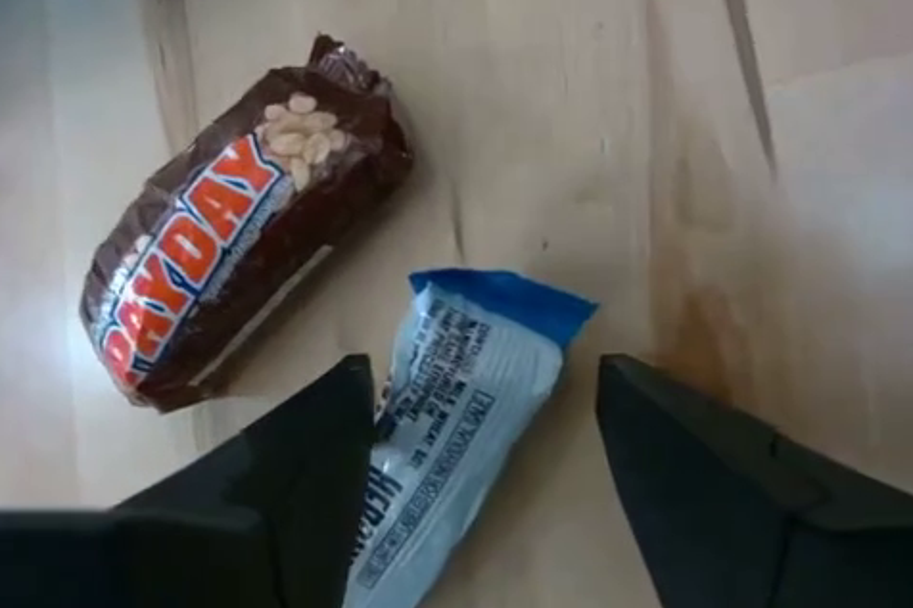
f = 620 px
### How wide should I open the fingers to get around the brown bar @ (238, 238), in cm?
3.3 cm

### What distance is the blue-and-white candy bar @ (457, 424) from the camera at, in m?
0.100 m

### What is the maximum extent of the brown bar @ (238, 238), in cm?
8.0 cm

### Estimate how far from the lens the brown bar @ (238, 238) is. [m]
0.114 m

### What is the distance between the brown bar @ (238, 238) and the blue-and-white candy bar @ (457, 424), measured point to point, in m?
0.052 m

